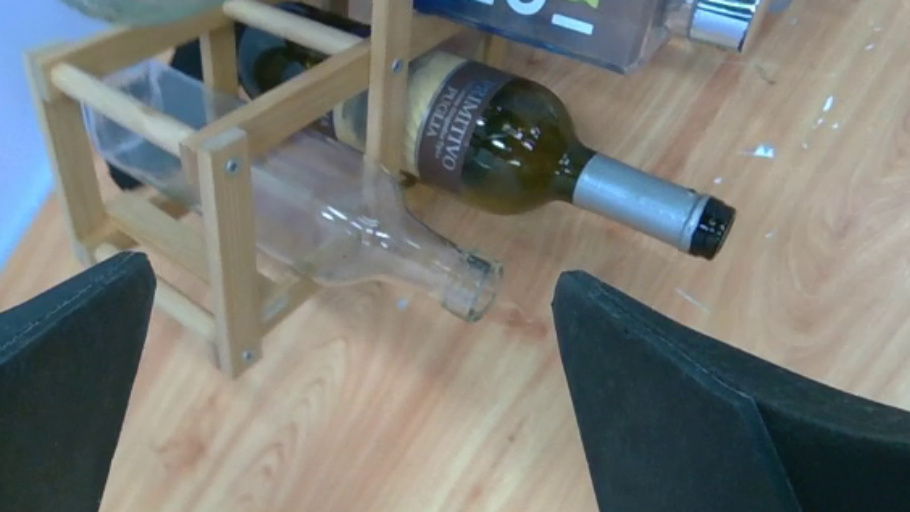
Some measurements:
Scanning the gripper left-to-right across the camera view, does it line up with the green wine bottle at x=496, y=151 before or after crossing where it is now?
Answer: After.
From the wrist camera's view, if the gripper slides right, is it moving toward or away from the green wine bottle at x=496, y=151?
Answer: Toward.
